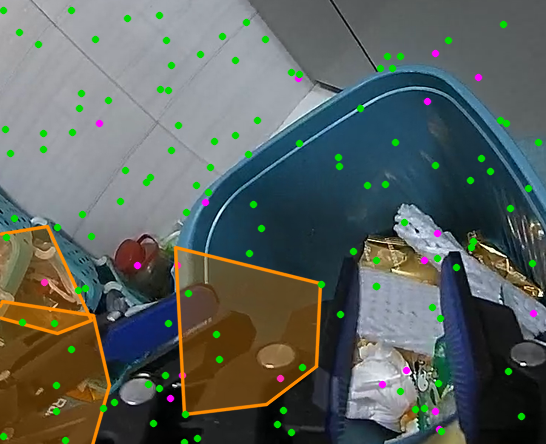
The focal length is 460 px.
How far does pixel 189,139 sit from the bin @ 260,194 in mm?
About 1065 mm
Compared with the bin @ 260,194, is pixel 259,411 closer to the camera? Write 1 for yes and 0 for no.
1
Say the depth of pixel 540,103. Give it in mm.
About 610 mm
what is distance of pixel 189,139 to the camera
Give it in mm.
About 1310 mm
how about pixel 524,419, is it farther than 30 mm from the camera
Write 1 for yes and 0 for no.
1
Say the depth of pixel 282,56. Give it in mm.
About 1306 mm
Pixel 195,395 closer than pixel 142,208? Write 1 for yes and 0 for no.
1
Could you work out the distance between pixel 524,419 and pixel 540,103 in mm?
About 699 mm
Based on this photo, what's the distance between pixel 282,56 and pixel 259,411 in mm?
About 1341 mm
